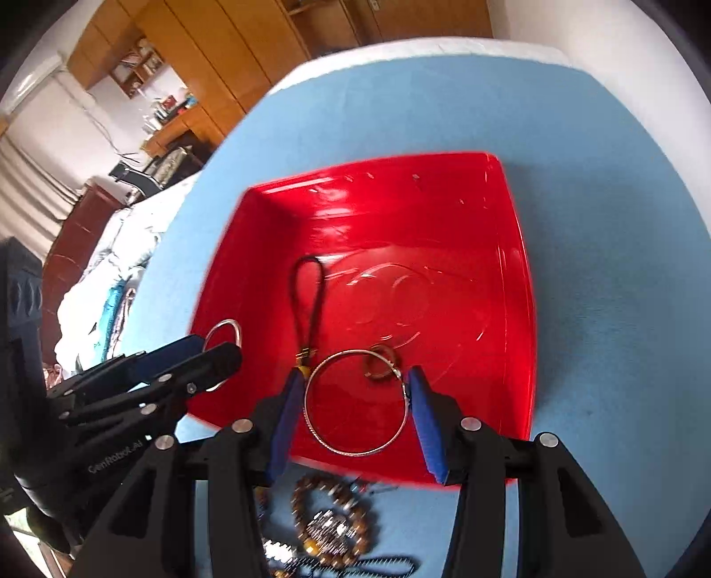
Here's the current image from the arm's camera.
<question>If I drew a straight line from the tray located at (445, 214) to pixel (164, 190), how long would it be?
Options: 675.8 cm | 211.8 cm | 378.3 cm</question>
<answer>211.8 cm</answer>
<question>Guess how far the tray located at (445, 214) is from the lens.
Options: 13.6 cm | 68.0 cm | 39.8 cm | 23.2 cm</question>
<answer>23.2 cm</answer>
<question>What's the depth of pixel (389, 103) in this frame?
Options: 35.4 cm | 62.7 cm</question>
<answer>35.4 cm</answer>
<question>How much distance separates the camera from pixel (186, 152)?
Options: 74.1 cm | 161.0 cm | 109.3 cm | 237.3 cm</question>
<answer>161.0 cm</answer>
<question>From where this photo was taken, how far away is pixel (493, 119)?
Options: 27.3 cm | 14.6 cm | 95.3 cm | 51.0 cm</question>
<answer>27.3 cm</answer>
